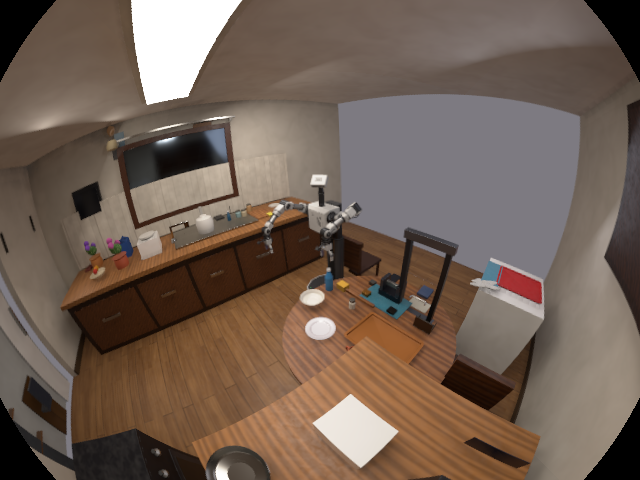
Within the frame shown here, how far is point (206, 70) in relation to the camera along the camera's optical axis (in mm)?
1371

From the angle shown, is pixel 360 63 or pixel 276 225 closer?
pixel 360 63

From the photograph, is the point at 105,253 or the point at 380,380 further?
the point at 105,253

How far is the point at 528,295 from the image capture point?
3.980 feet

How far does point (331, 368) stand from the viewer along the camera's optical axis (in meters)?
1.00

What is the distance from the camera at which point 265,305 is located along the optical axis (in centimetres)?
276.0

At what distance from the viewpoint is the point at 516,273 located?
1.50 meters

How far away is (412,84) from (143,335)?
16.612 ft

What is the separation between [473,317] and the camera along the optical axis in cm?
152.1

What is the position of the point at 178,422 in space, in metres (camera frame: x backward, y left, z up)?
(-1.172, 1.326, -1.710)

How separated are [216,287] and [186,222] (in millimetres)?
978

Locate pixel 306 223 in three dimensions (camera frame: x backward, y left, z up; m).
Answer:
(-3.316, 0.209, 0.255)

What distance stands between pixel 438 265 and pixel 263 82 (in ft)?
12.72

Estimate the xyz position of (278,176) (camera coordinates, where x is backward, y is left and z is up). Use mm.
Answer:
(-3771, 760, 1163)

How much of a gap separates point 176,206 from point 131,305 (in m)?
1.61

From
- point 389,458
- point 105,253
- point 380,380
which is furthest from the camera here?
point 105,253

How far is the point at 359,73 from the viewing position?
200.5 centimetres

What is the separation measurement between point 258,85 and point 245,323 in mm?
3098

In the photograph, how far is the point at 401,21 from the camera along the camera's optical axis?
78.4 centimetres

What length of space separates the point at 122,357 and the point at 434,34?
15.068ft

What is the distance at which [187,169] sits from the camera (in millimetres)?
2718

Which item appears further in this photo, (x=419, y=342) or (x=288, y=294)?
(x=288, y=294)

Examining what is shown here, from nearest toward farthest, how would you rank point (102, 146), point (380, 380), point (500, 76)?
point (380, 380)
point (500, 76)
point (102, 146)
